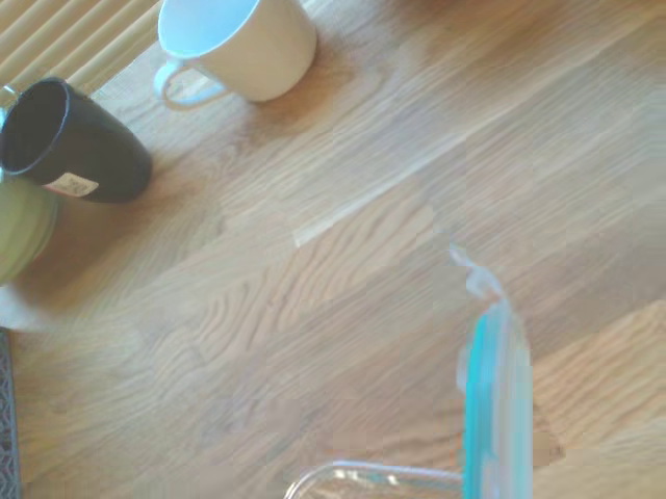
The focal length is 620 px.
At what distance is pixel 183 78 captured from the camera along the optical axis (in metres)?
0.57

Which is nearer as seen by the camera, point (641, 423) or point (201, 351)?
point (641, 423)

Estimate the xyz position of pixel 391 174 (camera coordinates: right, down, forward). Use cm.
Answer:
(3.4, -5.5, 42.9)

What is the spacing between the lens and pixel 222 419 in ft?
1.43

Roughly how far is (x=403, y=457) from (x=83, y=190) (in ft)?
1.10

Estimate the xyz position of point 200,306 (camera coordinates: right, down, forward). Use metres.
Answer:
(-0.109, 0.040, 0.479)

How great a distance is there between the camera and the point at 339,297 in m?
0.42

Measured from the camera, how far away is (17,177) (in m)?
0.50

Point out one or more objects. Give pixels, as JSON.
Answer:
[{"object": "lid", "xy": [494, 405]}]

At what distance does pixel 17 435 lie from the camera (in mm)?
537

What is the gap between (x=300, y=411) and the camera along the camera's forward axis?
40.6cm

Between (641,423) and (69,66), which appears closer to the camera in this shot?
(641,423)

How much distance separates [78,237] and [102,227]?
0.03 meters

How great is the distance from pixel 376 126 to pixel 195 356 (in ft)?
0.71

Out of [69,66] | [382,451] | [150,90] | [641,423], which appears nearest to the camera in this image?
[641,423]

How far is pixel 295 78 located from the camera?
1.627 feet

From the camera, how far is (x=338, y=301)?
418 mm

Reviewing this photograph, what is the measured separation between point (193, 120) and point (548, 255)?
33.8 cm
